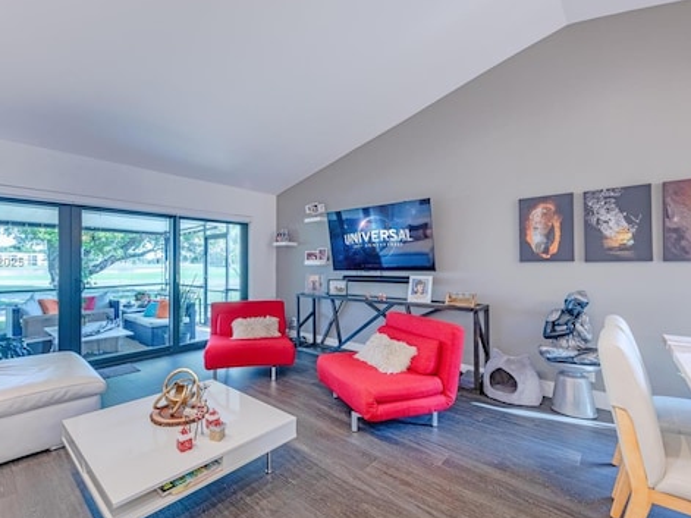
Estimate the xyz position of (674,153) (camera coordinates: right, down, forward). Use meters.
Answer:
(2.44, -0.80, 2.92)

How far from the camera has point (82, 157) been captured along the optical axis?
3.31 meters

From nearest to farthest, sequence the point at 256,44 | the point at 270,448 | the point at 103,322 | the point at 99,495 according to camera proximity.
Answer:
the point at 99,495
the point at 270,448
the point at 256,44
the point at 103,322

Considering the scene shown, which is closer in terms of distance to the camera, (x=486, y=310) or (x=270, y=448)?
(x=270, y=448)

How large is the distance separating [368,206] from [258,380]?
2.46 m

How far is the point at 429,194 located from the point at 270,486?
3238 mm

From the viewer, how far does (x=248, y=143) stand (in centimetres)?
380

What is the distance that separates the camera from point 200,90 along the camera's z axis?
9.21 ft

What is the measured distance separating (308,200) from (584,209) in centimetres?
324

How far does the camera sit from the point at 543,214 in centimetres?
337

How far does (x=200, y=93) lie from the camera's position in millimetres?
2839

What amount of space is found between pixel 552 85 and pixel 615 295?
191cm

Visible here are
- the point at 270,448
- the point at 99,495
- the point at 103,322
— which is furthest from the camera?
the point at 103,322

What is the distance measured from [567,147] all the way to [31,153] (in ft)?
16.4

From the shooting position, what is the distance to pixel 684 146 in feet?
9.47

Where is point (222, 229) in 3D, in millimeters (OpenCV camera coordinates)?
(-1907, -444, 4958)

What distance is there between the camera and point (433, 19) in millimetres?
2796

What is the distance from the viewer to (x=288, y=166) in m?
4.63

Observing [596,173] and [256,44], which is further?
[596,173]

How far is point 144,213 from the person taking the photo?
3.98 metres

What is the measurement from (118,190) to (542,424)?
464cm

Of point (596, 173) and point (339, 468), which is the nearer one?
point (339, 468)

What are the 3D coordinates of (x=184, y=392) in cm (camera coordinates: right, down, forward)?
(-93, 76, 182)
